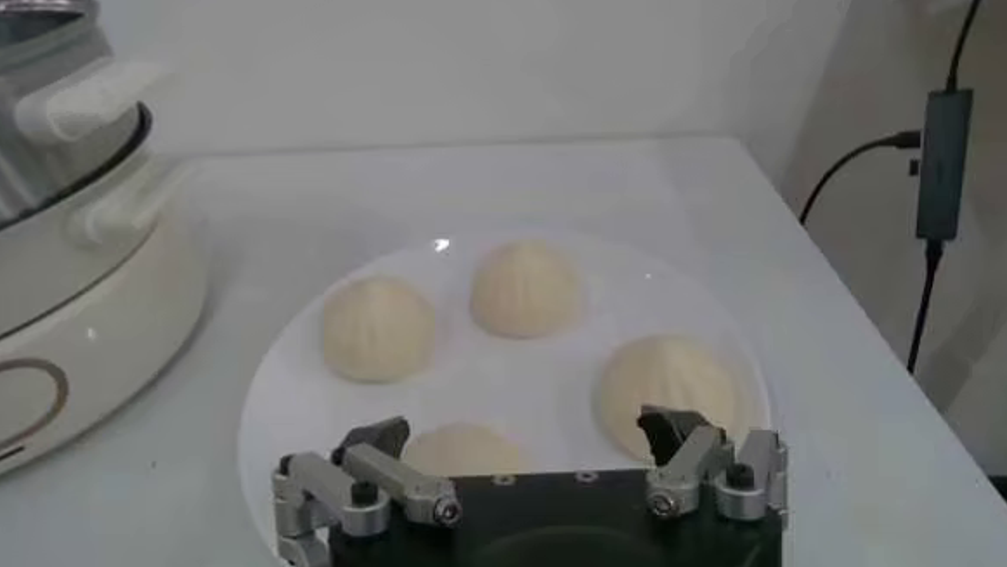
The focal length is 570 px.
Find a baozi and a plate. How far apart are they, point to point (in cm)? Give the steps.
Baozi: at (526, 286), depth ≈ 42.3 cm
Plate: at (285, 396), depth ≈ 36.4 cm
Difference across the image ≈ 17.2 cm
Depth difference = 42.3 − 36.4 = 5.9 cm
Straight-line distance = √(difference across the image² + depth difference²) = √(17.2² + 5.9²) = 18.2 cm
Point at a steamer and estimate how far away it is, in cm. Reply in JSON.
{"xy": [40, 257], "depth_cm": 31.5}
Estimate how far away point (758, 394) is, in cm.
32.9
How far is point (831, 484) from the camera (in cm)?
31.3
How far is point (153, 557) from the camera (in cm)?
29.8
